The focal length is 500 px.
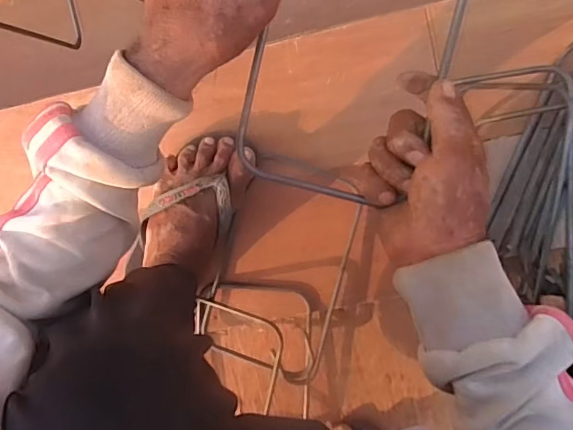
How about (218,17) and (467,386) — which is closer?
(218,17)

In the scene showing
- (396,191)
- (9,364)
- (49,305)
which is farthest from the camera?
(396,191)

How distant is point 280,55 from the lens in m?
0.575

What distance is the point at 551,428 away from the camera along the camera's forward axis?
0.324 metres

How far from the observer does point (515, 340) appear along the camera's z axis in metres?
0.326

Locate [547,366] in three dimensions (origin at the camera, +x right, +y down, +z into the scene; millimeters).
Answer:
(148, 85, 329)

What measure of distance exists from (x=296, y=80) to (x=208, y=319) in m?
0.321

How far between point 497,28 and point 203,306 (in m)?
0.479

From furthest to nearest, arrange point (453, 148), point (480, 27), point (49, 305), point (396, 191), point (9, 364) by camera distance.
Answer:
point (480, 27) > point (396, 191) > point (453, 148) > point (49, 305) > point (9, 364)

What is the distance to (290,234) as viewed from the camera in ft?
2.063

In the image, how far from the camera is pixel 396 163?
14.93 inches

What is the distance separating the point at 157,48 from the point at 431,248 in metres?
0.218

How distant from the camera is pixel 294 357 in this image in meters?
0.682

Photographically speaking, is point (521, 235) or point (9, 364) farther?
point (521, 235)

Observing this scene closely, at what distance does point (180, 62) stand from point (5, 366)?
0.190 metres

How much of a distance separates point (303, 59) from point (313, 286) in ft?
0.905

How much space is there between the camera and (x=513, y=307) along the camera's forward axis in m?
0.341

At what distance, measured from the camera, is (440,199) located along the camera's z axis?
0.341 metres

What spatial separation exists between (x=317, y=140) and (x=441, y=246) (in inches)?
11.53

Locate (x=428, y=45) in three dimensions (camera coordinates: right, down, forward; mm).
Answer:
(160, -195, 575)

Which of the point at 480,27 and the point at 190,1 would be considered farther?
the point at 480,27

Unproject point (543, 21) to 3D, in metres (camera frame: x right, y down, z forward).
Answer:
(0.288, -0.222, 0.583)

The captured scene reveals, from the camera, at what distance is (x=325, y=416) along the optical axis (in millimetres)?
706
